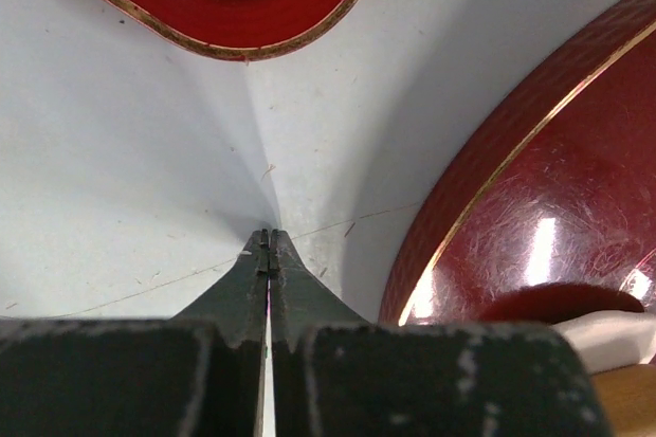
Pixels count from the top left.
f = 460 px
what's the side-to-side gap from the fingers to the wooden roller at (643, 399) 15.1 centimeters right
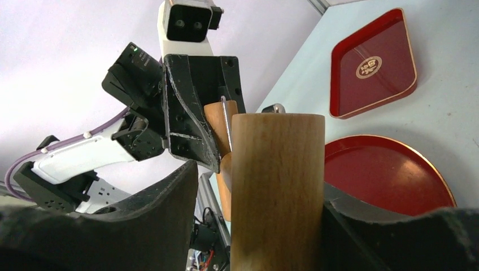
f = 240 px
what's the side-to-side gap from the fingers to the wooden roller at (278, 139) 1.2 centimeters right
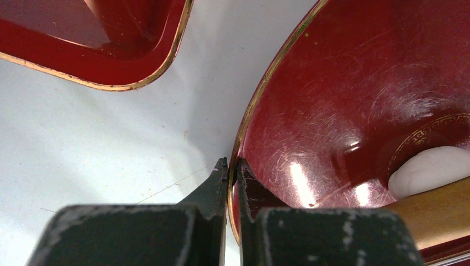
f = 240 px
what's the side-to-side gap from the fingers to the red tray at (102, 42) 6.1 centimeters left
